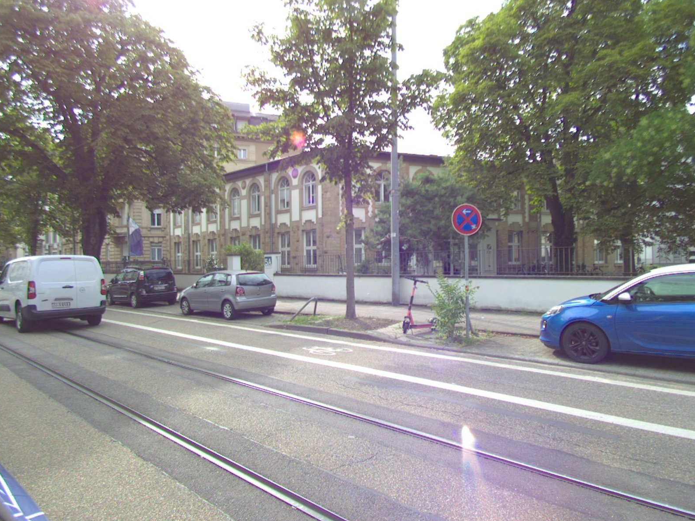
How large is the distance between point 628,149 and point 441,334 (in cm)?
1093

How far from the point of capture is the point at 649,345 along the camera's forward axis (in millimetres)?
6147

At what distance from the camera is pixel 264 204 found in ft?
96.7

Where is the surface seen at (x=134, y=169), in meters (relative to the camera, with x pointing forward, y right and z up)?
(19.07, -9.31, 3.84)

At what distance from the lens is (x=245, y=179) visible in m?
30.9

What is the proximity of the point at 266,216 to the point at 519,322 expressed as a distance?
70.3 feet

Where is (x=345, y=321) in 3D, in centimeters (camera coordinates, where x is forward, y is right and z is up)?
(1066, -4, -145)

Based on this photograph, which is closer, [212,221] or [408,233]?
[408,233]

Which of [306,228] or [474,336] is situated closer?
[474,336]

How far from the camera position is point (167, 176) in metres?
24.0

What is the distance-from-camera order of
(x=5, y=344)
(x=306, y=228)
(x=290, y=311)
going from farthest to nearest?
(x=306, y=228) > (x=290, y=311) > (x=5, y=344)

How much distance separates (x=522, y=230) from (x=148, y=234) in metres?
37.1

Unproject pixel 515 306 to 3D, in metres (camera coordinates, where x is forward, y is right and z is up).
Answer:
(12.13, 4.64, -1.24)

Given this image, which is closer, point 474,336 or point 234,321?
point 474,336

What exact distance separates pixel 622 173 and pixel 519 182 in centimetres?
438

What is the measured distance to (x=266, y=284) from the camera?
13.6 meters

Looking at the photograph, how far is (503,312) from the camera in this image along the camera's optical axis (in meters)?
12.3

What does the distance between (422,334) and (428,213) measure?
11394 mm

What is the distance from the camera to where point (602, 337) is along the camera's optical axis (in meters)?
6.49

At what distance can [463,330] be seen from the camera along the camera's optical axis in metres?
8.62

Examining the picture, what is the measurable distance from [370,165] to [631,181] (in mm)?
12376

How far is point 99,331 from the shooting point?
10.7 metres

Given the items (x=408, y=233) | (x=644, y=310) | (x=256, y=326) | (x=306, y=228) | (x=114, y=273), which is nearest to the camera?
(x=644, y=310)
